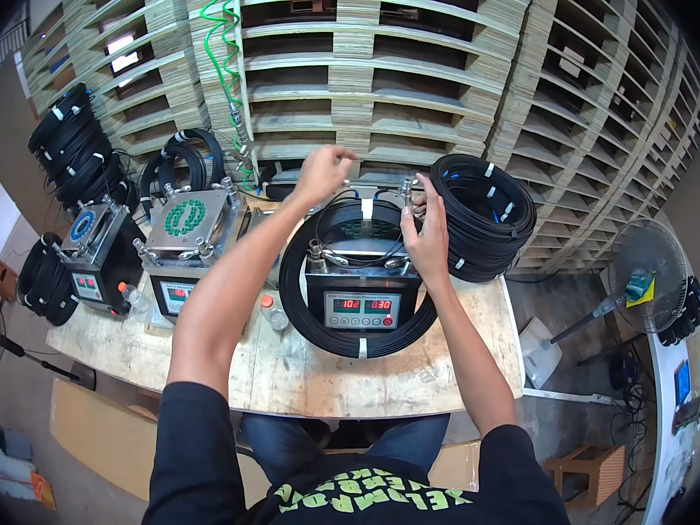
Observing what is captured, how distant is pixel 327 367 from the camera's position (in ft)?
2.007

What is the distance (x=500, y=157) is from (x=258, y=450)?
129.5 cm

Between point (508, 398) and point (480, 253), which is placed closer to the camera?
point (508, 398)

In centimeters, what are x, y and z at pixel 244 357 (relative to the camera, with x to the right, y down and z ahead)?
(-26.5, 24.0, 61.0)

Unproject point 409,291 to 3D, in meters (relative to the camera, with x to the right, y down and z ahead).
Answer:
(0.131, 0.064, 0.583)

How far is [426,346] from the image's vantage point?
2.139 feet

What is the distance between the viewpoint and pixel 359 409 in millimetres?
556

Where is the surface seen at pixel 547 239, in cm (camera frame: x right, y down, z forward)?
(134.5, -16.0, 146.3)

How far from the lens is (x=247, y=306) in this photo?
0.965 feet

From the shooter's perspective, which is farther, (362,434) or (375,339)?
(362,434)

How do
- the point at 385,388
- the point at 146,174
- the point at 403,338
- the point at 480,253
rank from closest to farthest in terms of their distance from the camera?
the point at 403,338 < the point at 385,388 < the point at 480,253 < the point at 146,174

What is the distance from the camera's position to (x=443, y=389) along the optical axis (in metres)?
0.584

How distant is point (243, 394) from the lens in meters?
0.556

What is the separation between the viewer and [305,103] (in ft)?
2.628

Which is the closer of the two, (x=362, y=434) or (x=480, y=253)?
(x=480, y=253)

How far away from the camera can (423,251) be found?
401 millimetres

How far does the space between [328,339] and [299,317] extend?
7.4 centimetres

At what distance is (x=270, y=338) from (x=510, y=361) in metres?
0.663

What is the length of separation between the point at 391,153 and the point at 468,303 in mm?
603

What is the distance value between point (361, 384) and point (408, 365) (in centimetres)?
12.7

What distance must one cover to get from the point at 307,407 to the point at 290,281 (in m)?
0.309

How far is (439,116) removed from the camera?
966 millimetres

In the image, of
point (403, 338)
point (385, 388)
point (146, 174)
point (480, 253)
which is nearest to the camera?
point (403, 338)
